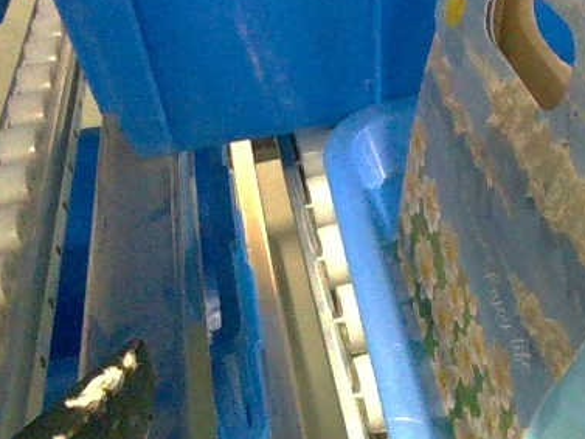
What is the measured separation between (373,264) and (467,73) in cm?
9.2

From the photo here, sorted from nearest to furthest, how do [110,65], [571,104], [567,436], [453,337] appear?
[571,104]
[567,436]
[453,337]
[110,65]

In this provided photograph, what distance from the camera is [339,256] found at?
293 millimetres

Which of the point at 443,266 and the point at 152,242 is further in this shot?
the point at 152,242

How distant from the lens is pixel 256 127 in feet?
1.015

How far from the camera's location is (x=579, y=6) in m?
0.122

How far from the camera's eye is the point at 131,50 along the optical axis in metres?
0.266

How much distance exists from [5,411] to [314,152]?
0.192 metres

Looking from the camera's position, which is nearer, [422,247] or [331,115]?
[422,247]

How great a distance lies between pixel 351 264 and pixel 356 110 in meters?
0.099

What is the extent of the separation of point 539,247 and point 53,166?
33.1cm

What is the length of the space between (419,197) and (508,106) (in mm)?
87

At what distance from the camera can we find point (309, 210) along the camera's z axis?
0.331 m

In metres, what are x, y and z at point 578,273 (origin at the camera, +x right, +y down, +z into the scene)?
(0.060, 0.011, 0.126)

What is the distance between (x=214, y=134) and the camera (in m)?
0.307

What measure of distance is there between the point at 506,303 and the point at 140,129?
0.640 feet

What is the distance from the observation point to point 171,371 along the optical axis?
0.229 metres

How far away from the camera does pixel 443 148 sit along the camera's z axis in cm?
20.1

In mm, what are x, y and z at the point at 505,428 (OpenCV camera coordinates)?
(59, 58, 168)

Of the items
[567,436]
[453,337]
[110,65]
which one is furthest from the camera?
[110,65]

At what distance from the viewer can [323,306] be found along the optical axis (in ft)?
0.932

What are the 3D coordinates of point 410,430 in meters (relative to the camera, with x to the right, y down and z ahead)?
(0.037, 0.066, 0.193)

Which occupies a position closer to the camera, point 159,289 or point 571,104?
point 571,104
